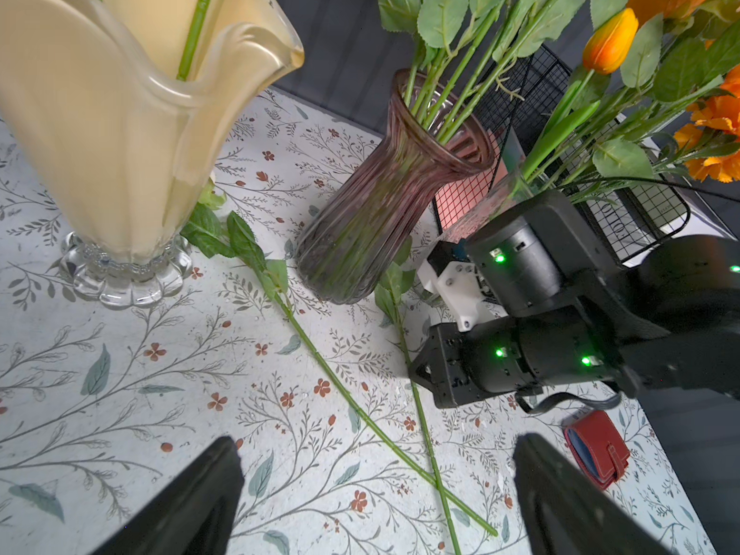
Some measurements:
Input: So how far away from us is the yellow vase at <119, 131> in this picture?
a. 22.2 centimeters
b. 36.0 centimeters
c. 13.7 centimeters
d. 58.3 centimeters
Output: c.
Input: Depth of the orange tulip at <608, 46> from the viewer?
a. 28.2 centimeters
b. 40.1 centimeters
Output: a.
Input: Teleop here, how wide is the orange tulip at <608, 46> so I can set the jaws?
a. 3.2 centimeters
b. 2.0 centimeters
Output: a.
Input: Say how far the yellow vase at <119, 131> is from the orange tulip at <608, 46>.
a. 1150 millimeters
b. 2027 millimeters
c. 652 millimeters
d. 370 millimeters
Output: d.
